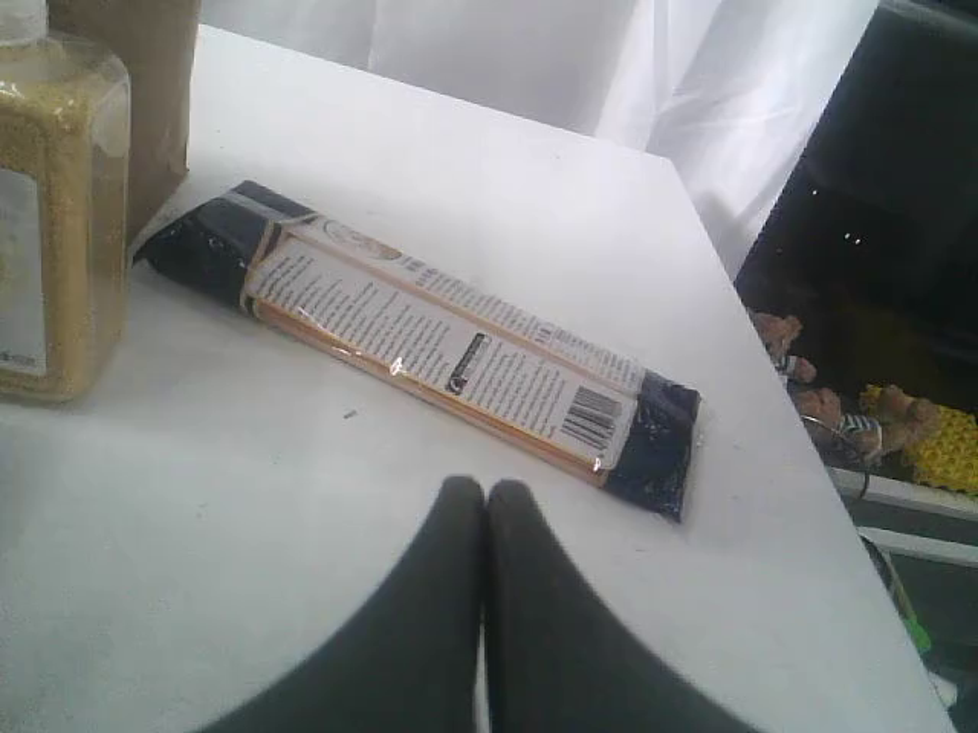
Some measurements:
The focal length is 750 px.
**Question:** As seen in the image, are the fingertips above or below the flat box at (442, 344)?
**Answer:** The fingertips appear below the flat box at (442, 344) in the image.

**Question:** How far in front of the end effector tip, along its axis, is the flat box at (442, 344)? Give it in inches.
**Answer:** Roughly 9.8 inches ahead of the tips.

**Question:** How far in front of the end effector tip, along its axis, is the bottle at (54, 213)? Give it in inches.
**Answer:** Roughly 6.1 inches ahead of the tips.

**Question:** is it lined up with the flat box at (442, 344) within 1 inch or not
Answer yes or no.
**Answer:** no

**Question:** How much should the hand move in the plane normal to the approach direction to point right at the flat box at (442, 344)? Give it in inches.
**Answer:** It's 0.8 inches to the left and 2.5 inches down.

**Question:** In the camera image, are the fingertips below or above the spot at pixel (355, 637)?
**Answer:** The fingertips appear above the spot at pixel (355, 637) in the camera image.

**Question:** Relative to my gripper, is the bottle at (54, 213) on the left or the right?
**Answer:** It's left for the bottle at (54, 213).

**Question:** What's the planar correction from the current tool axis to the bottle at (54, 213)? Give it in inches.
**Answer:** Aligning the claw with the bottle at (54, 213) in the tool frame takes 5.7 inches to the left and 0.8 inches up.

